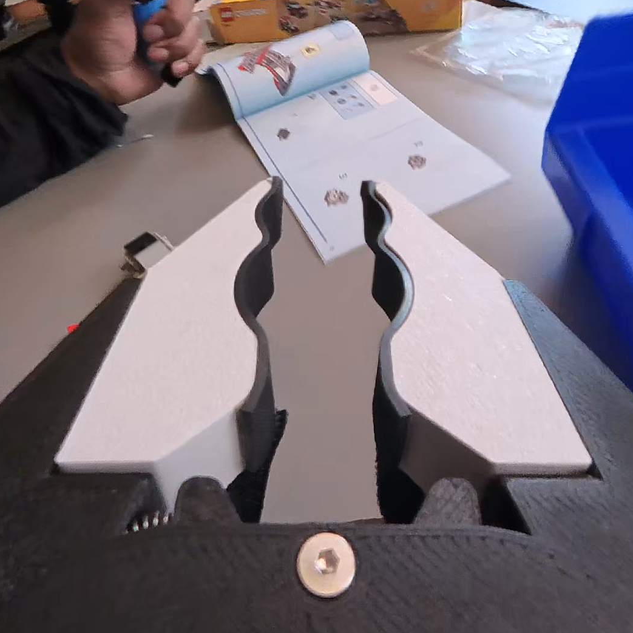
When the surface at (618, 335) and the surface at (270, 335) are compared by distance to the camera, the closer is the surface at (618, 335).
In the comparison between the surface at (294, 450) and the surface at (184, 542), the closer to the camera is the surface at (184, 542).
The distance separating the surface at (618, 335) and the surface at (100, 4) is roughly 15.4 in.
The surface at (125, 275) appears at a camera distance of 11.7 in.
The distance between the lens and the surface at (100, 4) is 12.8 in.
